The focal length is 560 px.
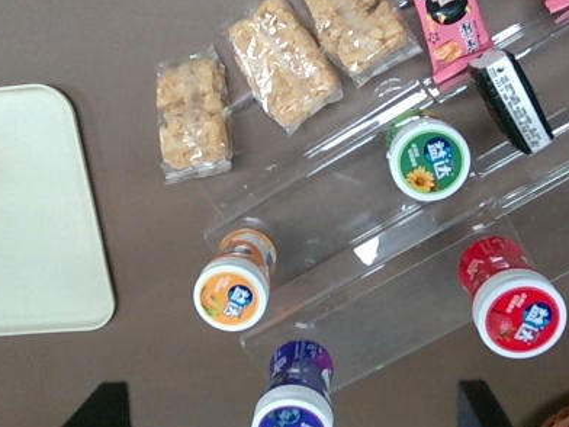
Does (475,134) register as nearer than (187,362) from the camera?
Yes

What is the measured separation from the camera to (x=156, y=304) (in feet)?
2.063

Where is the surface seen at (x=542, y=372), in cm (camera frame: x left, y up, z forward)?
(-28.2, -17.5, 59.4)

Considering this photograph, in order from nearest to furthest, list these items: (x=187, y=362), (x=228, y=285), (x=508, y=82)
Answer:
(x=508, y=82), (x=228, y=285), (x=187, y=362)

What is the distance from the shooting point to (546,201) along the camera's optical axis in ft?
1.759

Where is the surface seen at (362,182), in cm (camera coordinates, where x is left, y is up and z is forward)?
(-7.8, 3.1, 55.5)

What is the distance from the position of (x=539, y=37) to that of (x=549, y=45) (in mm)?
19

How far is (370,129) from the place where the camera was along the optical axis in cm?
53.6

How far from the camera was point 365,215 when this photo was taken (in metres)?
0.565

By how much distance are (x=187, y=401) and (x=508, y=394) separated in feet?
1.191

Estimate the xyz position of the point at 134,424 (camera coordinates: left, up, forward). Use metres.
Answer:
(0.174, -0.247, 0.679)

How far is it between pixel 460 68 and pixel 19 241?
48.7cm

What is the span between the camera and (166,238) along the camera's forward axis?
604mm

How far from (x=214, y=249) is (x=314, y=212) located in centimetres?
11.4

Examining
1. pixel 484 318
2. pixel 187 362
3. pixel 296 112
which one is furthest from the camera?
pixel 187 362

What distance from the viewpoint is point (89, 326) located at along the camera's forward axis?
0.643 metres

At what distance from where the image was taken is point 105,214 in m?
0.604

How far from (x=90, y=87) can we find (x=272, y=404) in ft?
1.196

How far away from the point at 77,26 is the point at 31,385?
41.2 cm

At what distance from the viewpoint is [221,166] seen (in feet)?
1.684

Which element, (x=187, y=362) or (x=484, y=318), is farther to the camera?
(x=187, y=362)

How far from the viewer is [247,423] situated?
0.660 m

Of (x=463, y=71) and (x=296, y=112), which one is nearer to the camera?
(x=463, y=71)
